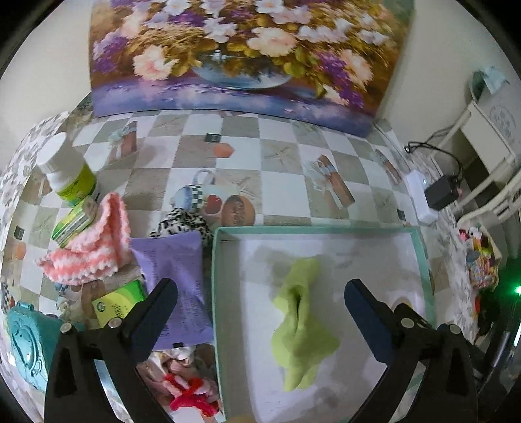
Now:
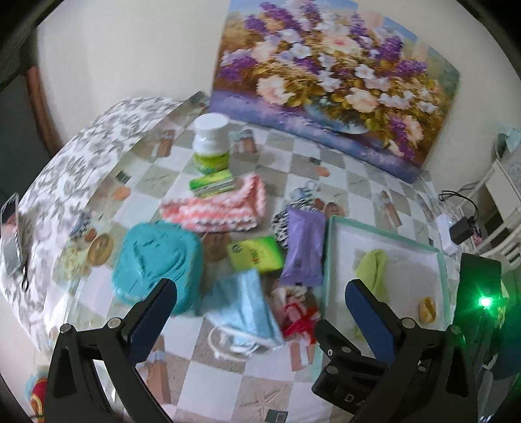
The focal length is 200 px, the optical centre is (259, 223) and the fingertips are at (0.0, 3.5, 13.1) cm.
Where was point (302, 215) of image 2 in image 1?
[150, 256]
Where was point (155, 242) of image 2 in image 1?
[19, 332]
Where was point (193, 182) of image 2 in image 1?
[57, 227]
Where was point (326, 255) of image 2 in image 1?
[211, 296]
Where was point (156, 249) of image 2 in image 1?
[21, 339]
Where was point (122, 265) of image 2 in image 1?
out of view
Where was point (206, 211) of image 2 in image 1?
[64, 265]
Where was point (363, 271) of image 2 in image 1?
[287, 297]
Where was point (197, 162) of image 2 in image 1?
[61, 197]
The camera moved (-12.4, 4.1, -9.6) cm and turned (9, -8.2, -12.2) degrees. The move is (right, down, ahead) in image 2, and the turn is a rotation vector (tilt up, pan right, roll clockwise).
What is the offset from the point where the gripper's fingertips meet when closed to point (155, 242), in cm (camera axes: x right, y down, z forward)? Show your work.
In image 1: (19, 332)
Lens distortion: too large to triangulate
Depth by eye ≈ 16.1 cm
Right of the camera ≈ -9.3 cm
Down from the camera ≈ 1.7 cm
From the fingertips = (right, down, depth) - fingertips = (-9.3, 1.7, 16.1) - (0.0, 3.5, 13.1) = (-9.3, -1.8, 3.0) cm
Between the fingers? no
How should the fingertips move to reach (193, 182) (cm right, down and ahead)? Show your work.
In image 1: (57, 227)
Lens distortion: too large to triangulate
Depth by eye ≈ 27.6 cm
Right of the camera ≈ -9.7 cm
Down from the camera ≈ -6.0 cm
From the fingertips = (right, down, depth) - fingertips = (-9.7, -6.0, 27.6) - (0.0, 3.5, 13.1) = (-9.7, -9.5, 14.5) cm
Between the fingers? no
